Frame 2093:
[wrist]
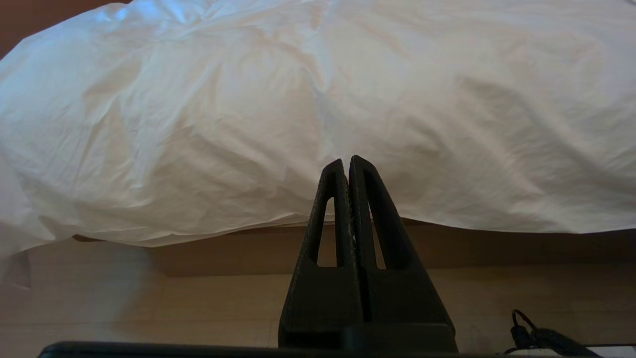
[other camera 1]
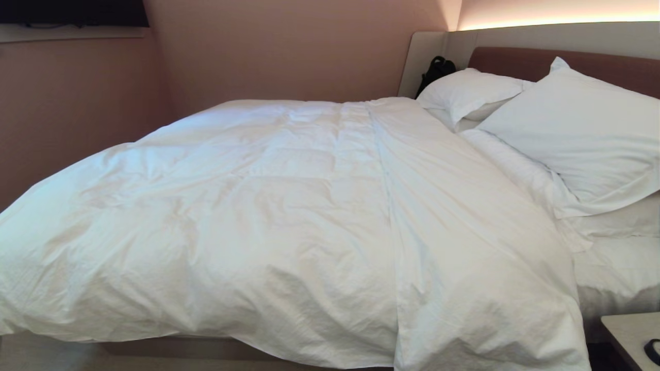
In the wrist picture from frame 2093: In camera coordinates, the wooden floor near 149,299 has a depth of 0.919 m.
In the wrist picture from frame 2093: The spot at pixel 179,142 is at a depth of 0.491 m.
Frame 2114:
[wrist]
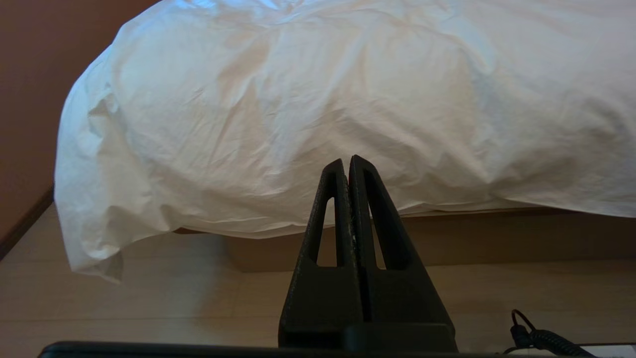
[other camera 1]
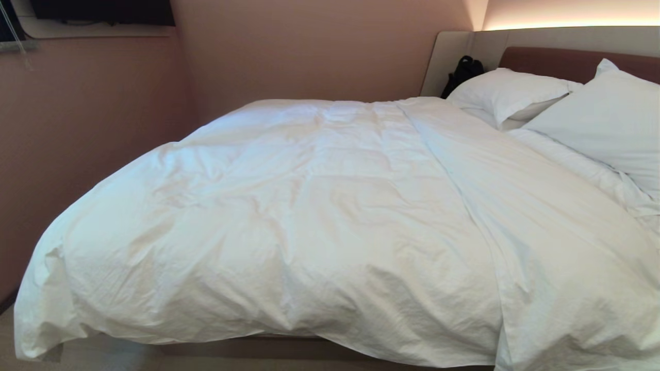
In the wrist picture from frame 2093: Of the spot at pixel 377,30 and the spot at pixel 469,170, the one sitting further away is the spot at pixel 377,30.
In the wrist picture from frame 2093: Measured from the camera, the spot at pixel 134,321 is 0.874 m away.
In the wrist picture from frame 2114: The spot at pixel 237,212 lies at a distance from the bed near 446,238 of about 0.514 m.
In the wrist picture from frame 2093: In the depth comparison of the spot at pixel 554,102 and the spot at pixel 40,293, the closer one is the spot at pixel 554,102.
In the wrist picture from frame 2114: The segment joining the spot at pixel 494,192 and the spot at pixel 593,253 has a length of 0.542 m.
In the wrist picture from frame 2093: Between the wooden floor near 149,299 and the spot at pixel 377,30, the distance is 0.900 m.
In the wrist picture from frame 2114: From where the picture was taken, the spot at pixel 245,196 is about 0.514 m away.
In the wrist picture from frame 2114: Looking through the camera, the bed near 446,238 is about 0.787 m away.
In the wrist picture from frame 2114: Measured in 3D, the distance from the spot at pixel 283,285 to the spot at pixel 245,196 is 0.454 m.
